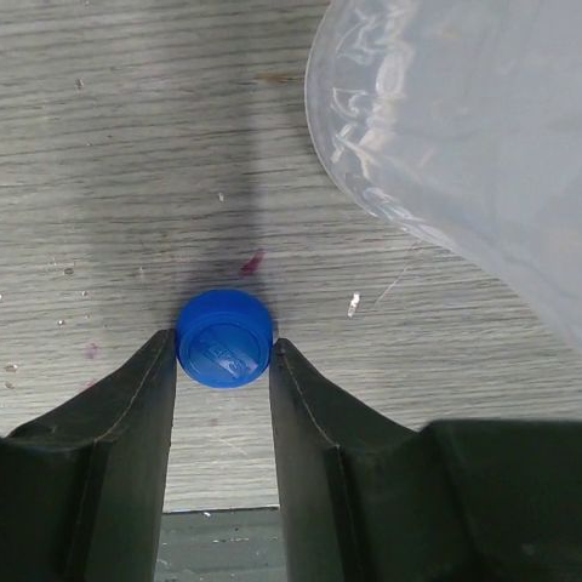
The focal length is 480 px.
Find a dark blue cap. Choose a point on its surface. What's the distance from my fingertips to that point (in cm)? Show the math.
Where the fingertips would meet: at (222, 348), depth ~ 14.9 cm
Dark blue cap: at (224, 324), depth ~ 13.8 cm
Forward = object depth - fingertip depth = 13.8 - 14.9 = -1.1 cm
Right of the fingertips ~ 0.1 cm
Down from the fingertips ~ -0.8 cm
Total distance = sqrt(forward**2 + right**2 + down**2) = sqrt((-1.1)**2 + 0.1**2 + (-0.8)**2) = 1.4 cm
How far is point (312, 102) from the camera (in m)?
0.121
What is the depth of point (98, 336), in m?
0.155
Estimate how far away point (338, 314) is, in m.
0.152
